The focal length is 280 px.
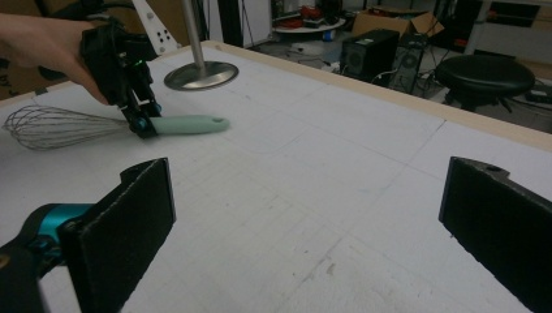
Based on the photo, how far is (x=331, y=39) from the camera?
2718 mm

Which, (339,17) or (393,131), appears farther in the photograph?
(339,17)

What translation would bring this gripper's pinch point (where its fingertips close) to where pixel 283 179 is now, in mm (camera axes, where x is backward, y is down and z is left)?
(-201, 19, 0)

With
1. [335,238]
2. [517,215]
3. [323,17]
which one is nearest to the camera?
[517,215]

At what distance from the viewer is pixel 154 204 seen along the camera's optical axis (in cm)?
7.7

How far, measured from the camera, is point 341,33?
284.7cm

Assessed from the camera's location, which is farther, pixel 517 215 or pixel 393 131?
pixel 393 131

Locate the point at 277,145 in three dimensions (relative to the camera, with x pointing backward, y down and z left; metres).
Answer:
(-0.365, -0.014, -0.003)

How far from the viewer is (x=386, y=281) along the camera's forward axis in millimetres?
217

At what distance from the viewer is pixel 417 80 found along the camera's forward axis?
1.791m

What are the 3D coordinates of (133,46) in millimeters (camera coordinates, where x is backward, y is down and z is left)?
(-321, -125, 162)

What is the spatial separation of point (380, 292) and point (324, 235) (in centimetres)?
6.3

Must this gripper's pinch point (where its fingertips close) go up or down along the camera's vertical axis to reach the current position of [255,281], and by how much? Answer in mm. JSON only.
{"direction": "down", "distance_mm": 91}

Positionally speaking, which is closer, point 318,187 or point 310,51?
point 318,187

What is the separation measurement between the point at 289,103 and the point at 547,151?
0.331 meters

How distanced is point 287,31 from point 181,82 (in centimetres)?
235.9

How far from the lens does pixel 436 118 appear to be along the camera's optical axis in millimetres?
399

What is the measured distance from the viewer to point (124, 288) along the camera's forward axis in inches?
2.48

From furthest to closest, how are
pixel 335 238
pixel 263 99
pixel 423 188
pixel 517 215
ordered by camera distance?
pixel 263 99
pixel 423 188
pixel 335 238
pixel 517 215

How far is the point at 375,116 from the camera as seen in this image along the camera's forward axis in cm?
41.0

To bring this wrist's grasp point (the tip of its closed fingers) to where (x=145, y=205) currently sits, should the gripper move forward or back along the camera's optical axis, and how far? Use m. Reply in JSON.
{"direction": "back", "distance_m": 0.040}

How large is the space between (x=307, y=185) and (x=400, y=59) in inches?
62.23

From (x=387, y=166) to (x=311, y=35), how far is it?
2.839 m

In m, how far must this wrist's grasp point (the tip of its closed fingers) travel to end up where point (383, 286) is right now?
0.155

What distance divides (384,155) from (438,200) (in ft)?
0.262

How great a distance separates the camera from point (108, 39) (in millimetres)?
310

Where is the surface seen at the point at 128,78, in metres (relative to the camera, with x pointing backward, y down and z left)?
(-0.371, -0.102, 0.194)
